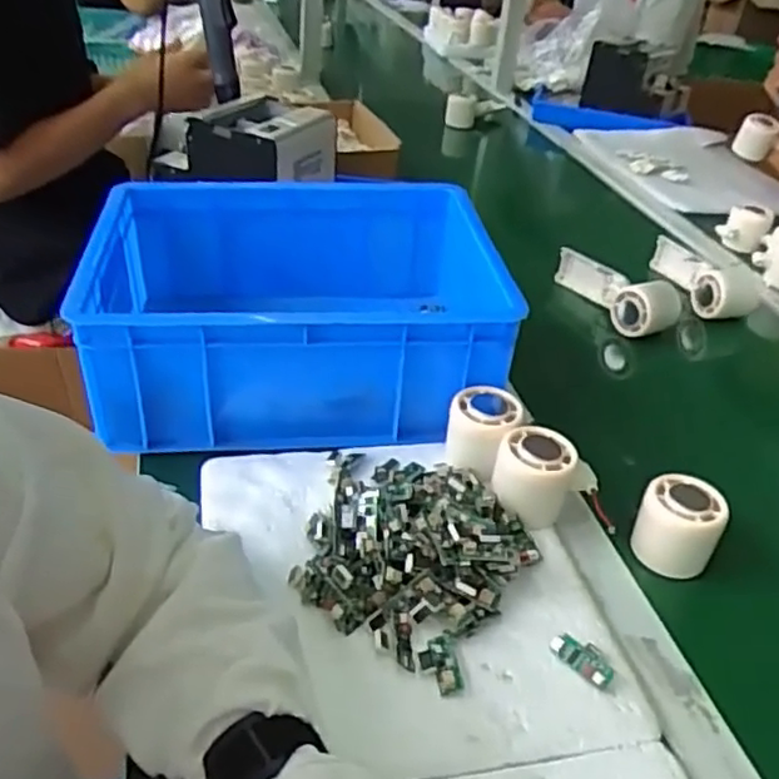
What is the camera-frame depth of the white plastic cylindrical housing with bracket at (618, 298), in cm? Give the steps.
Opposite edges: (554, 278), (678, 320)
Real size across the view ≈ 15.5 cm
Size in the image = √((678 - 554)² + (320 - 278)²) = 131 px
Focal length ≈ 760 px
Distance = focal length × real size / size in the image = 760 × 15.5 / 131 = 89.9 cm
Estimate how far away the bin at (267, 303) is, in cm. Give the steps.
Opposite edges: (62, 311), (527, 311)
Real size across the view ≈ 41.7 cm
Size in the image = 527 - 62 = 465 px
Distance = focal length × real size / size in the image = 760 × 41.7 / 465 = 68.2 cm
